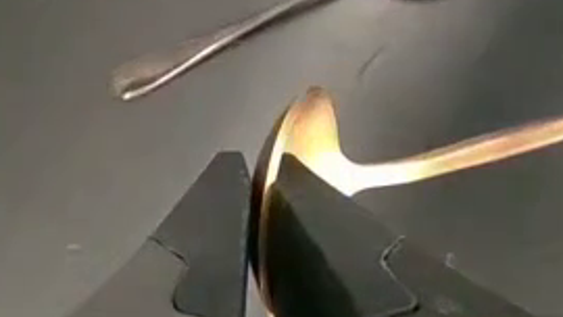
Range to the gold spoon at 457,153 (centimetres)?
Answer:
27.7
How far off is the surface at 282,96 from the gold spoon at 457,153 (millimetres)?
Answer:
72
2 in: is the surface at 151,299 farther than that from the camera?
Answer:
Yes.
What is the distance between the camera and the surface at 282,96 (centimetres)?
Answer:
28.2
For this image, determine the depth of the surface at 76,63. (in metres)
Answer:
0.285
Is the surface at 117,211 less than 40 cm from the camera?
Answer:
Yes.
